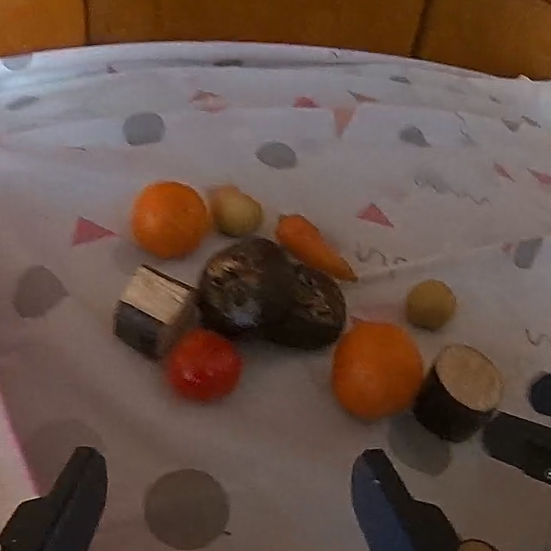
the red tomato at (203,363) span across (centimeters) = 3
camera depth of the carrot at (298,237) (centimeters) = 26
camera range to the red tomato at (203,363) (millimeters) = 182
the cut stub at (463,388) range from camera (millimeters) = 179
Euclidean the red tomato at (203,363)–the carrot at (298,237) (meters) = 0.11
